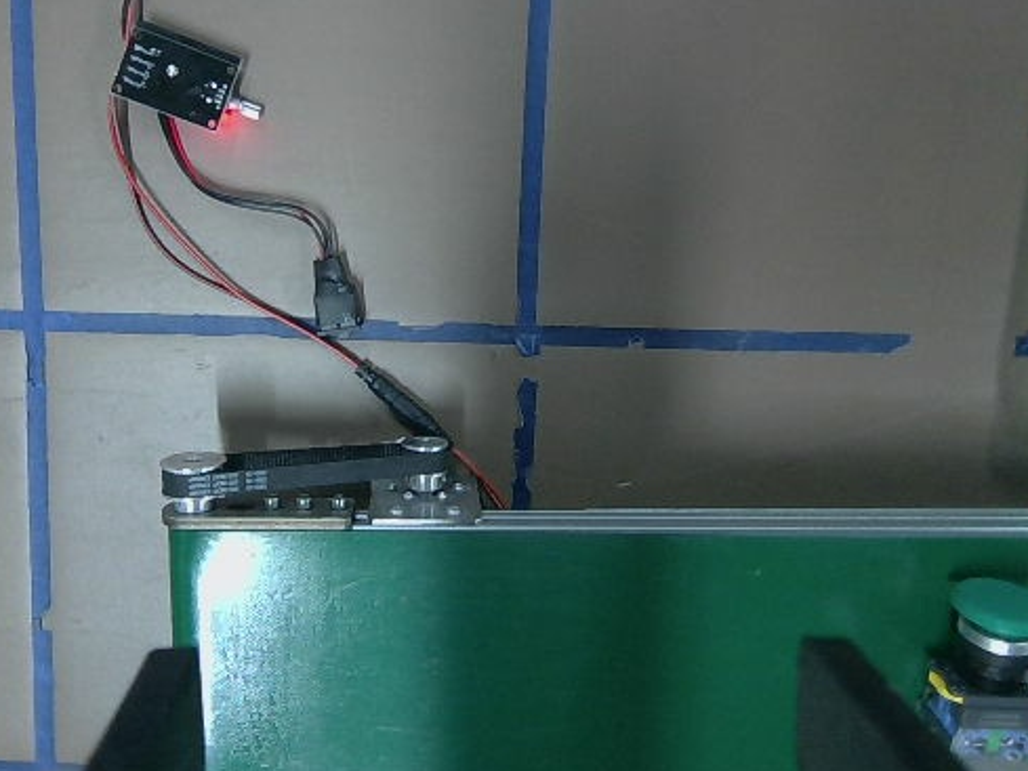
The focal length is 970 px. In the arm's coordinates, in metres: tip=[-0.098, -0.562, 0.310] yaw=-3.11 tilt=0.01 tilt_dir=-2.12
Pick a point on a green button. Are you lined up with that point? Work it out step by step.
Green button: at (1005, 610)
Where the gripper would land: (443, 362)
Gap right in the image ≈ 0.235 m
Gap up in the image ≈ -0.101 m
Image right, in the arm's axes = (cos(yaw), sin(yaw)) = (cos(-3.11), sin(-3.11)) = (-1.000, -0.032)
Image up, in the arm's axes = (-sin(yaw), cos(yaw)) = (0.032, -1.000)
Move = gap right × image right + gap up × image up = 0.235 × (-1.000, -0.032) + (-0.101) × (0.032, -1.000) = (-0.238, 0.093) m
New position = tip + move = (-0.098, -0.562) + (-0.238, 0.093) = (-0.336, -0.469) m
Length of the move = √((-0.238)² + 0.093²) = 0.256 m
Lined up (within 0.02 m)? 0.256 ≥ 0.02, so no
